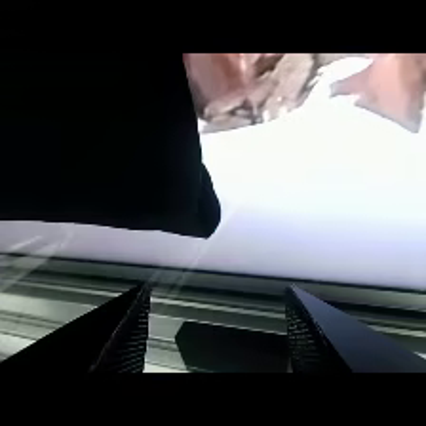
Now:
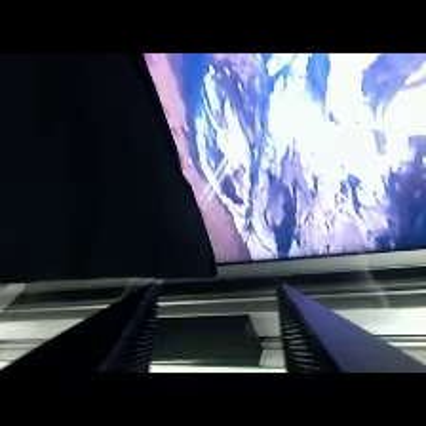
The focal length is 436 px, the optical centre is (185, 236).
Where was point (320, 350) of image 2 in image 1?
on the gripper
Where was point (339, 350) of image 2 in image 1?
on the gripper
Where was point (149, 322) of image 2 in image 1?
on the gripper
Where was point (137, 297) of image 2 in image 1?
on the gripper
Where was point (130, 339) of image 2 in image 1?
on the gripper
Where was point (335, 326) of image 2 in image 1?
on the gripper
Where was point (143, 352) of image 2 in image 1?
on the gripper
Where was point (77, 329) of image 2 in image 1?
on the gripper
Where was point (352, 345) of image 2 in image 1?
on the gripper
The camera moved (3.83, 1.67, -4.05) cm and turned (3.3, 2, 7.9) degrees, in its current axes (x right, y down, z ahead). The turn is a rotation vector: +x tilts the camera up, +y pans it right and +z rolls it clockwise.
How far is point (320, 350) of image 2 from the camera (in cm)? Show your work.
Match in image 1: it moves with the camera, so can't triangulate
Depth by eye ≈ 13.0 cm
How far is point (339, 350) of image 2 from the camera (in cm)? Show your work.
Match in image 1: it moves with the camera, so can't triangulate
Depth by eye ≈ 11.8 cm
